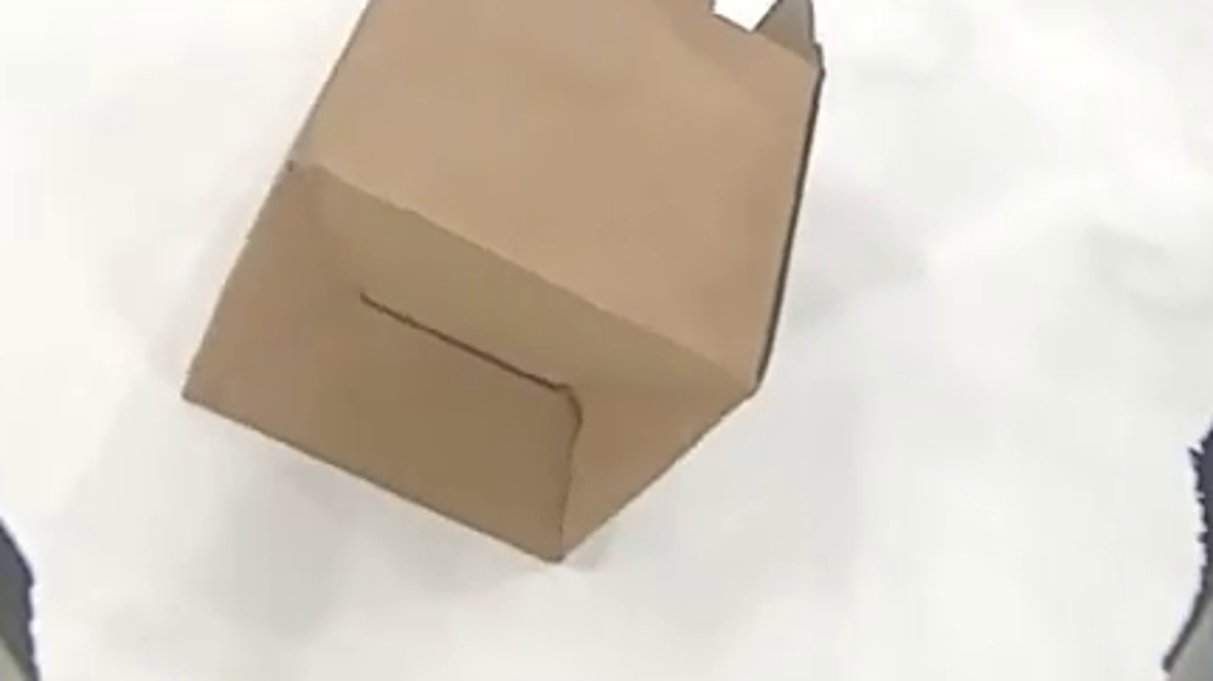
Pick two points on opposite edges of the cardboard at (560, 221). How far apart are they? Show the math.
Actual size ≈ 8.0 cm
Edge pixels: (315, 103), (774, 324)
Size in pixels = √((774 - 315)² + (324 - 103)²) = 509 px
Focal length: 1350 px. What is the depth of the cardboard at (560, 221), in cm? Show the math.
Depth = focal length · actual size / size in pixels = 1350 · 8.0 / 509 = 21.2 cm
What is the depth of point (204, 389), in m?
0.246
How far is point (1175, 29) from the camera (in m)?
0.500
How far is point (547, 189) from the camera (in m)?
0.214
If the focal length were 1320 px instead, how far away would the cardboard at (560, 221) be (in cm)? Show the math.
Depth = focal length · actual size / size in pixels = 1320 · 8.0 / 509 = 20.7 cm
